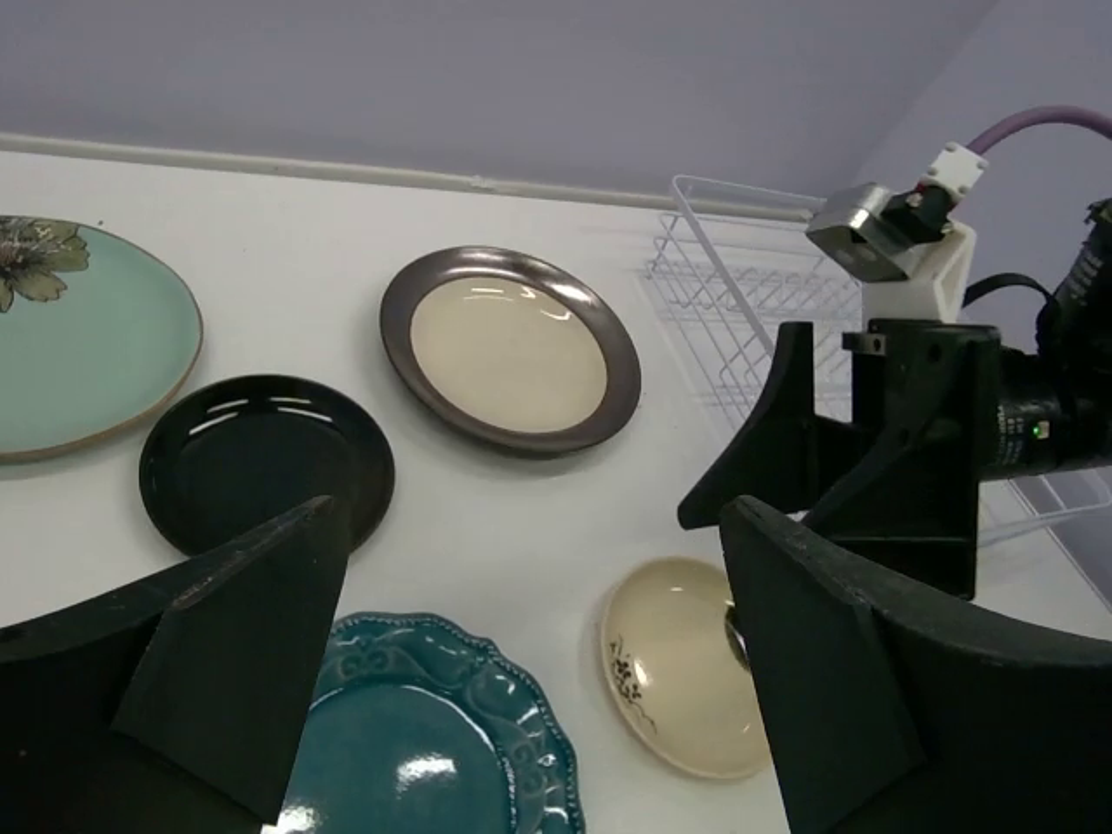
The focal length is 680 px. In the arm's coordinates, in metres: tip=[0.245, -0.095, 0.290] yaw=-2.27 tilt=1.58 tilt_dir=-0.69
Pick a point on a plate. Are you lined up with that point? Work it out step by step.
Plate: at (504, 343)
Where the gripper would land if it went straight down: (363, 777)
Gap right in the picture ≈ 0.056 m
Gap up in the picture ≈ 0.337 m
Picture right, in the arm's axes = (cos(yaw), sin(yaw)) = (cos(-2.27), sin(-2.27)) = (-0.644, -0.765)
Picture up, in the arm's axes = (-sin(yaw), cos(yaw)) = (0.765, -0.644)
Move = gap right * picture right + gap up * picture up = 0.056 * (-0.644, -0.765) + 0.337 * (0.765, -0.644) = (0.222, -0.260) m
Goal = tip + move = (0.245, -0.095) + (0.222, -0.260) = (0.467, -0.355) m
Distance to move = sqrt(0.222^2 + (-0.260)^2) = 0.342 m
Lined up (within 0.02 m)? 0.342 >= 0.02, so no
